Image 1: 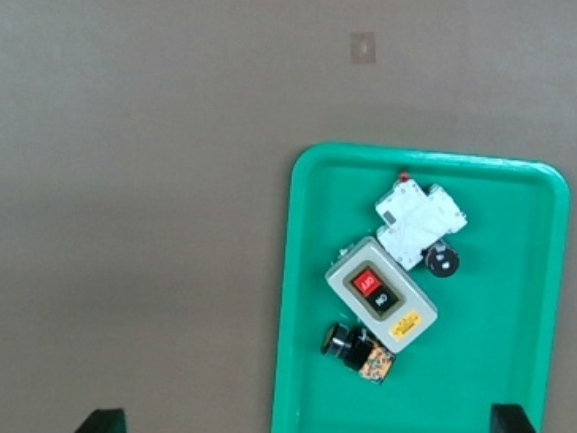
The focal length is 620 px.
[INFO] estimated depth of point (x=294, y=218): 0.580 m.
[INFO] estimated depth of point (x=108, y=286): 0.636 m.
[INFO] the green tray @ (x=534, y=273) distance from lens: 0.583 m.
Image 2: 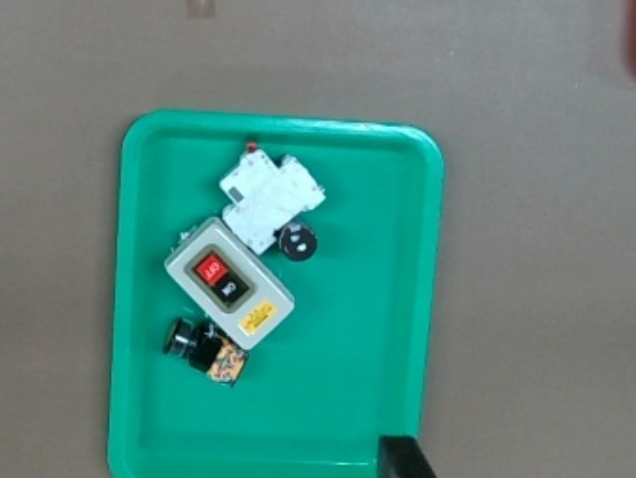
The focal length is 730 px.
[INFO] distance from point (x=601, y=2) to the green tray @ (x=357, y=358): 0.366 m.
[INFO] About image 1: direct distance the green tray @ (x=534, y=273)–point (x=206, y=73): 0.373 m.
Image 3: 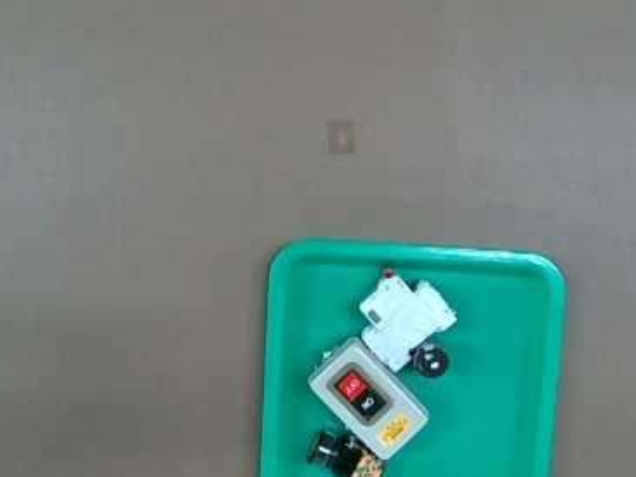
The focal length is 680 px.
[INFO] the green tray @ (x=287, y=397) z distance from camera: 0.606 m.
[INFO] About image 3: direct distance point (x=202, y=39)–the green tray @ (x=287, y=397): 0.329 m.
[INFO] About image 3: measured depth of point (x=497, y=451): 0.615 m.
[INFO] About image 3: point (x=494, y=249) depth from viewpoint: 0.614 m.
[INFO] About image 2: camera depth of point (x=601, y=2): 0.639 m.
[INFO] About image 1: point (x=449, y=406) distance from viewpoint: 0.622 m.
